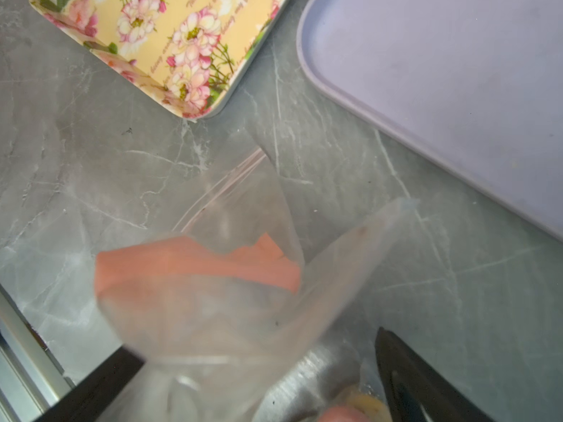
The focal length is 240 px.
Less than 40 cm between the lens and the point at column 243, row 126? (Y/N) Y.
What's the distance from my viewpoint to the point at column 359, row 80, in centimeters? Approximately 13.7 cm.
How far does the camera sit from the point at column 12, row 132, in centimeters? Approximately 19.5 cm.
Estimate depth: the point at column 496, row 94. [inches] Approximately 4.9 in.
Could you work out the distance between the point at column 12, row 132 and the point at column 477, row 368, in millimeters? Approximately 365 mm.
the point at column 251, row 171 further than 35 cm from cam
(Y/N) N.
